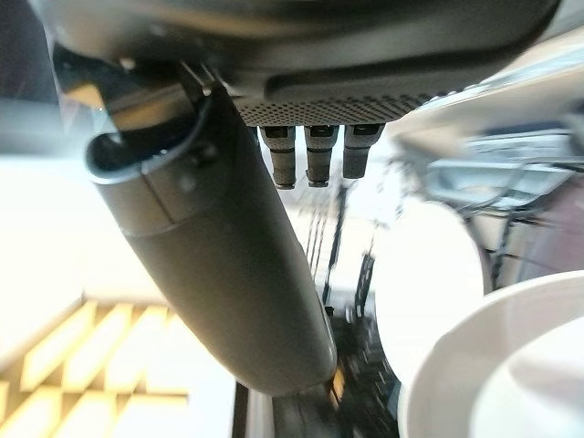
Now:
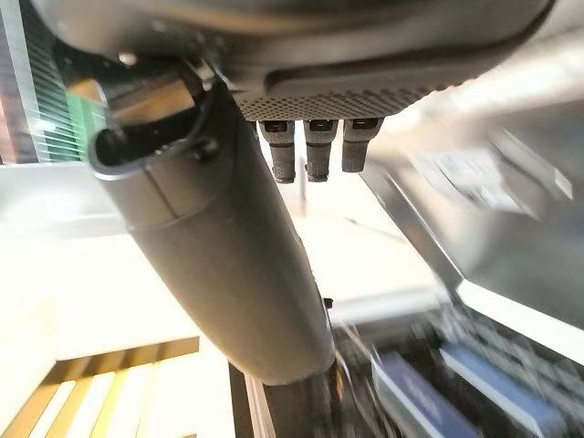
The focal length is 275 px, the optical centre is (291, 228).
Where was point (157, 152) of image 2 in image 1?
on the gripper
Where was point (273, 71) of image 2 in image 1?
on the gripper
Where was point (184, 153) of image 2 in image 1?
on the gripper
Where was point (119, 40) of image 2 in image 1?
on the gripper
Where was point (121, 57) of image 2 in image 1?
on the gripper
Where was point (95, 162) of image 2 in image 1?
on the gripper
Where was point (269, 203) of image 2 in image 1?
on the gripper
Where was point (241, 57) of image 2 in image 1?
on the gripper
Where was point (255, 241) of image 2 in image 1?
on the gripper
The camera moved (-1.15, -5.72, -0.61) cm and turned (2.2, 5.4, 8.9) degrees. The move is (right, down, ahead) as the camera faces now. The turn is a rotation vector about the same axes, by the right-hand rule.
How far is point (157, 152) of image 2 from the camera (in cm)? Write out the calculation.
Match in image 1: it moves with the camera, so can't triangulate
Depth by eye ≈ 5.1 cm
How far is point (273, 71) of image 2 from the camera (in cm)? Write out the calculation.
Match in image 1: it moves with the camera, so can't triangulate
Depth by eye ≈ 5.6 cm
